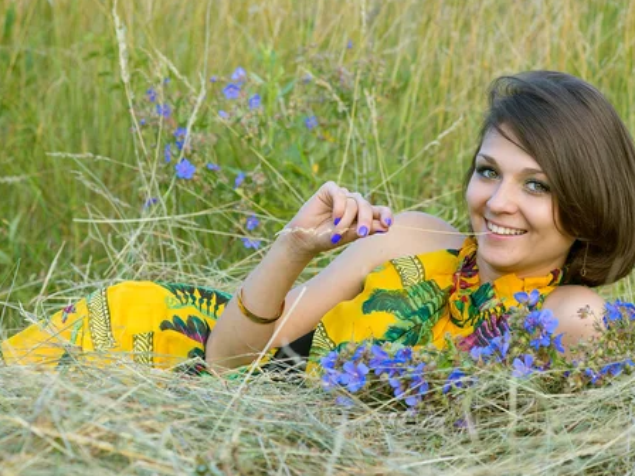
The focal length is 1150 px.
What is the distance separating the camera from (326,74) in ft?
11.9

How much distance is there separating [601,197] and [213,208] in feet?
4.32

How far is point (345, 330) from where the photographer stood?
2.72 meters

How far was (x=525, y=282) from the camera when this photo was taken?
2621 mm

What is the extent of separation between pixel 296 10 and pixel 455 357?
8.17ft

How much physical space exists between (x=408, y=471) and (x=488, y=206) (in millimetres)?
784

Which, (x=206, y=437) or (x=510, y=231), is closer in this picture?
(x=206, y=437)

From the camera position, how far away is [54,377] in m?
2.00

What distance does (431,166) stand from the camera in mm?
3950

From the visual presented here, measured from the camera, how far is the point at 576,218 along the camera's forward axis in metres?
2.54

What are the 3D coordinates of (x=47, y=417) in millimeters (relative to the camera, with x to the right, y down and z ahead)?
(-435, 289, 1874)

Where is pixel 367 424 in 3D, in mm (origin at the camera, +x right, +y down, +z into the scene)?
(100, 369, 2280)

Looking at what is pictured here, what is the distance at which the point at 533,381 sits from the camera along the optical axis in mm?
2270

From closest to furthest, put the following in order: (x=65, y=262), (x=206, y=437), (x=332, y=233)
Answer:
(x=206, y=437)
(x=332, y=233)
(x=65, y=262)

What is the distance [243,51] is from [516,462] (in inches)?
99.7

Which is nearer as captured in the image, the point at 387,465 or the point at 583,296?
the point at 387,465

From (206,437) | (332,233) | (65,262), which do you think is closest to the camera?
(206,437)

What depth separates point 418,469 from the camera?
78.6 inches

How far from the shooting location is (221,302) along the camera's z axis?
305 centimetres

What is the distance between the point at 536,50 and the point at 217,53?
1165mm

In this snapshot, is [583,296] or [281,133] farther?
[281,133]

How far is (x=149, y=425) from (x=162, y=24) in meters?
2.67

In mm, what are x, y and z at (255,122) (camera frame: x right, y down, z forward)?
(-181, -339, 3397)
